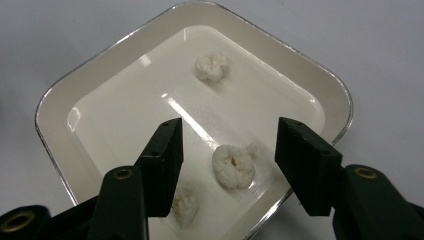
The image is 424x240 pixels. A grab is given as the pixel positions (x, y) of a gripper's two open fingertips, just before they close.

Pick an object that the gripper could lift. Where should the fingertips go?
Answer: [[182, 75], [244, 66]]

